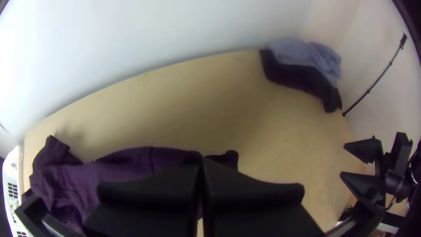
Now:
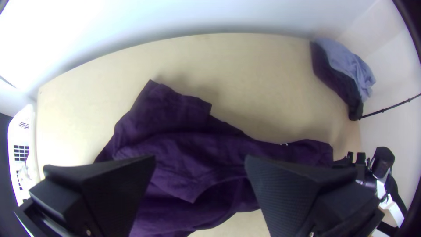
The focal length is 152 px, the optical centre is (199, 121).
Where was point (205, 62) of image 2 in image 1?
[146, 97]
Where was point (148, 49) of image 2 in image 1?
[101, 95]
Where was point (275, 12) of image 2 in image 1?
[217, 33]
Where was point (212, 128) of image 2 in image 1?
[142, 154]
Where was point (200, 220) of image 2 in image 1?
out of view
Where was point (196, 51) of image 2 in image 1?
[139, 89]
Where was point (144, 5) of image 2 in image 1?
[97, 57]
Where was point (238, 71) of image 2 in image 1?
[177, 98]
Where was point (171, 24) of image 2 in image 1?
[125, 70]
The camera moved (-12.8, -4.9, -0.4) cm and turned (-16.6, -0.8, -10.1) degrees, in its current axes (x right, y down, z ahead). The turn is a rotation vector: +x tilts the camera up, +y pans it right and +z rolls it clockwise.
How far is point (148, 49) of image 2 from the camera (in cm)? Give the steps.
Match in image 1: (101, 95)
Lens distortion: too large to triangulate
Estimated depth ≈ 34.6 cm
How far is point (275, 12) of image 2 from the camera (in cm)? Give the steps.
Match in image 1: (217, 33)
Lens distortion: too large to triangulate
Estimated depth ≈ 39.0 cm
